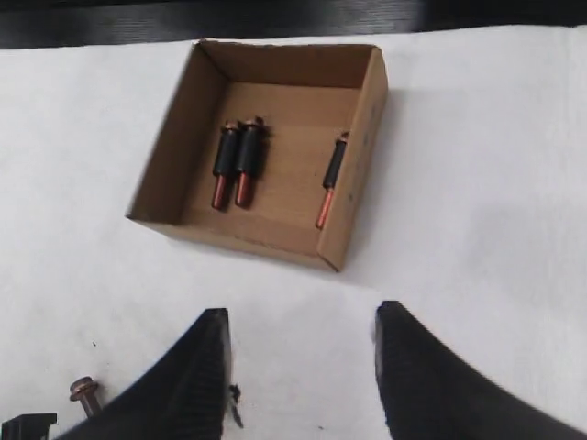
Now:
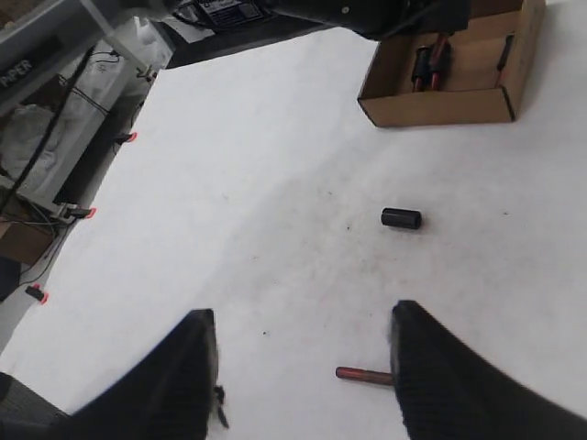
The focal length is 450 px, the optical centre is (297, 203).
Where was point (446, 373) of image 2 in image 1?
on the gripper
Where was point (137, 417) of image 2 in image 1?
on the gripper
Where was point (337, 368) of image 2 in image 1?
out of view
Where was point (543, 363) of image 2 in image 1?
out of view
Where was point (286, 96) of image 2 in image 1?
[45, 146]
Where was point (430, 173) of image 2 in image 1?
[232, 336]
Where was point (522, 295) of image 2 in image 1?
out of view
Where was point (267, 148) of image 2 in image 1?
[12, 234]
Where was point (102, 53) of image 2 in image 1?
out of view
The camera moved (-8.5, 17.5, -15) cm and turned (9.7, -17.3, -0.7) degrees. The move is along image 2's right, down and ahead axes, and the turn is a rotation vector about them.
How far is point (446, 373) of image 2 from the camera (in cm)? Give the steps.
Same point in image 1: it moves with the camera, so can't triangulate
Depth ≈ 7.8 cm
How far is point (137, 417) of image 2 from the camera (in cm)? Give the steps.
Same point in image 1: it moves with the camera, so can't triangulate
Depth ≈ 7.0 cm
